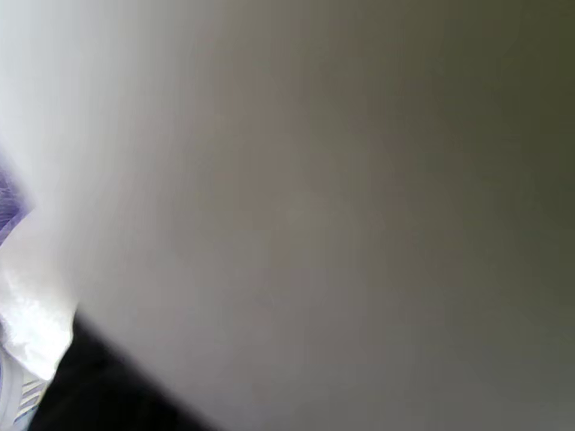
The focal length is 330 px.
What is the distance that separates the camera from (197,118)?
0.273 feet

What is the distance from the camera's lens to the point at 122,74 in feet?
0.264

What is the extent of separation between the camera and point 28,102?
0.096 metres

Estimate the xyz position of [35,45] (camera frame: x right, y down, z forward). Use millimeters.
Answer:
(-68, -46, 81)

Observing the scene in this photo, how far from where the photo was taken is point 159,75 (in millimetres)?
80

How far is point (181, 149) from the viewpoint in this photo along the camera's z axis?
3.40 inches

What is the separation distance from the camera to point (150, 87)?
3.19 inches

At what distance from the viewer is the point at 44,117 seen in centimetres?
9.6

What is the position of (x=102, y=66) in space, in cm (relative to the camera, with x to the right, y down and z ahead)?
(-4.8, -3.9, 8.0)

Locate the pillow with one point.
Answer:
(287, 210)

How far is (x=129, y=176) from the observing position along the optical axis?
91mm
